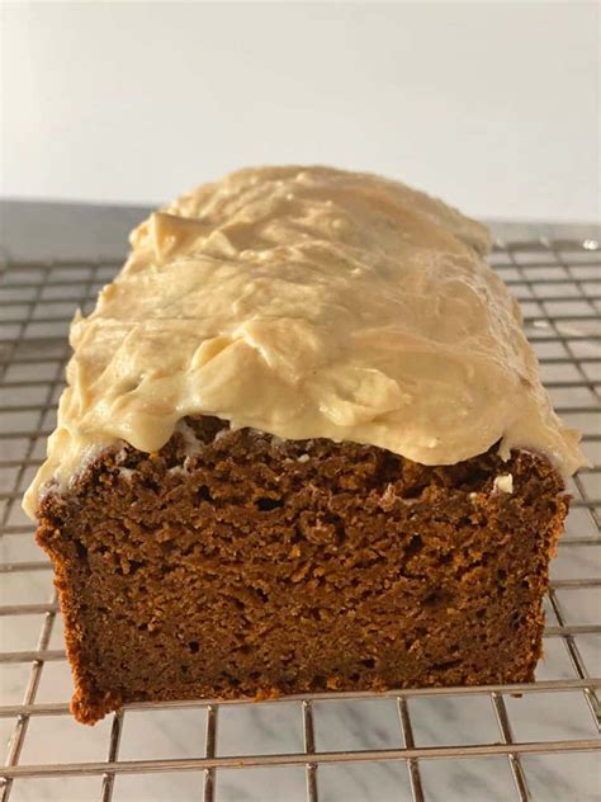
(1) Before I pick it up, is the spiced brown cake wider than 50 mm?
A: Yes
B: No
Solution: A
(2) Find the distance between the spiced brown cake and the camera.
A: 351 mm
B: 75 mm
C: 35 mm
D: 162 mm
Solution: A
